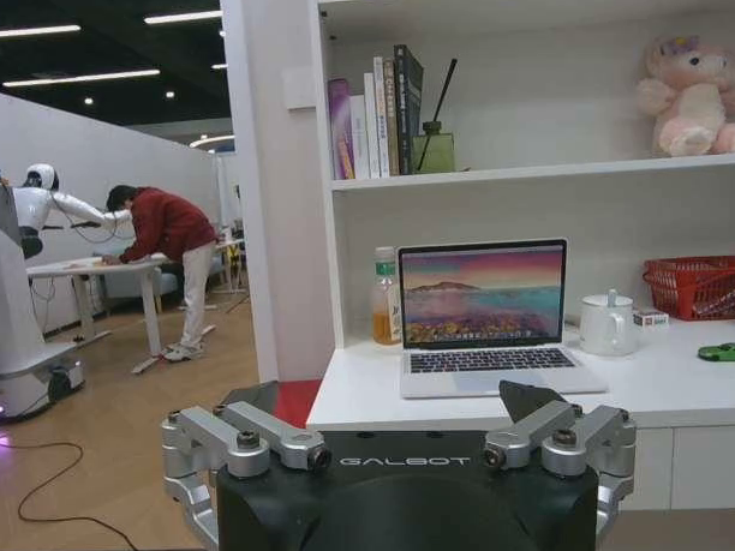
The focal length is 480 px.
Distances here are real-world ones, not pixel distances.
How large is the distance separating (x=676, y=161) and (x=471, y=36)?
52.4cm

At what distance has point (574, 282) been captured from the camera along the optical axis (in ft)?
3.840

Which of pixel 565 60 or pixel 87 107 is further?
pixel 87 107

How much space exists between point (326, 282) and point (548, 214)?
1.888 ft

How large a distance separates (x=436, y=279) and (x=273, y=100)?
0.632 metres

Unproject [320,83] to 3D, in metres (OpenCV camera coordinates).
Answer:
(-0.091, -0.366, 0.903)

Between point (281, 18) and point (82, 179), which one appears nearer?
point (281, 18)

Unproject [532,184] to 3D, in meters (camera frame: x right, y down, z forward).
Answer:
(0.398, -0.220, 1.140)

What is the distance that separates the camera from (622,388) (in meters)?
0.705

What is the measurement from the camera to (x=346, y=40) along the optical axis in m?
1.079

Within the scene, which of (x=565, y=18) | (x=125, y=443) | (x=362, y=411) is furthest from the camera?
(x=125, y=443)

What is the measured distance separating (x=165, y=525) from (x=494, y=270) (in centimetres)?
149.5

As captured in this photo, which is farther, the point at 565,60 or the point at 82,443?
the point at 82,443

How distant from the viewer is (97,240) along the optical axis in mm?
4638

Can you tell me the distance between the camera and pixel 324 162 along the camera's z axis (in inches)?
36.52

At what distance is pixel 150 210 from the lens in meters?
3.140

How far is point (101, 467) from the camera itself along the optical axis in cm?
203.5

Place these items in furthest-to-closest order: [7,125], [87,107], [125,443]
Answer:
[87,107] > [7,125] > [125,443]

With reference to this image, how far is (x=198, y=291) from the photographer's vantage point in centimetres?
334.3

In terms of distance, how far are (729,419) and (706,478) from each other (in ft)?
0.291

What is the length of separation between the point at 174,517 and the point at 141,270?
6.874 ft

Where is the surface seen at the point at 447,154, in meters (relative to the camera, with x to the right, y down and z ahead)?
(0.172, -0.261, 1.020)

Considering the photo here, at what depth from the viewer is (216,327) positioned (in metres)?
4.358
